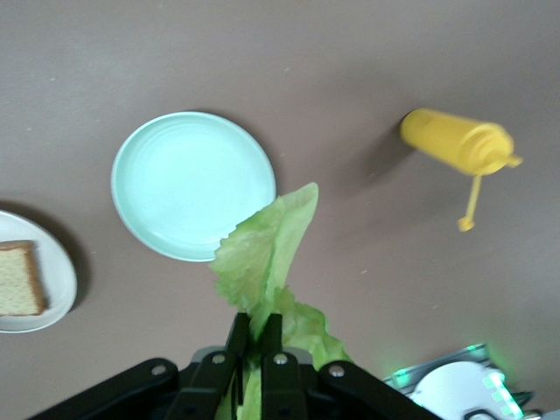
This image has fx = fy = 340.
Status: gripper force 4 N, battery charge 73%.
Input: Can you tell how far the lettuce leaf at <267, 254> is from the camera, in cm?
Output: 17.0 cm
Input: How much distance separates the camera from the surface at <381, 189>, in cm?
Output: 47.0 cm
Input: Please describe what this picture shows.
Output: A black gripper holds a piece of lettuce above a grey-brown surface with an empty turquoise plate, a slice of bread on a white plate, a yellow squeeze bottle lying on its side, and a device with green lights in the lower right corner.
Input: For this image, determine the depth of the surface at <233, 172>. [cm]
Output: 43.8 cm
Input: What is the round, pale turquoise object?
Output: It is a plate.
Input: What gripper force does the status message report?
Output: The reported gripper force is 4 N.
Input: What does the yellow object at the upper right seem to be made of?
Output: It seems to be made of plastic.
